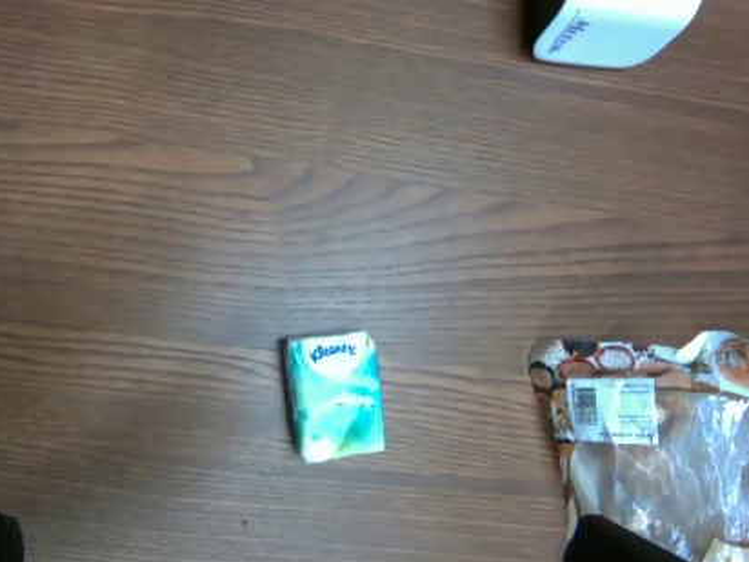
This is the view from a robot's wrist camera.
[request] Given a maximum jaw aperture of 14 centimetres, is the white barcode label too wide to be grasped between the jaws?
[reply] Nope
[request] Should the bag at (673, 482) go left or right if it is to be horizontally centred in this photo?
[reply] Left
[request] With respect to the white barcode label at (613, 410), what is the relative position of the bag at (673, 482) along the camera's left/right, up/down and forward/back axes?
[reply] Right: 4 centimetres, down: 5 centimetres, forward: 0 centimetres
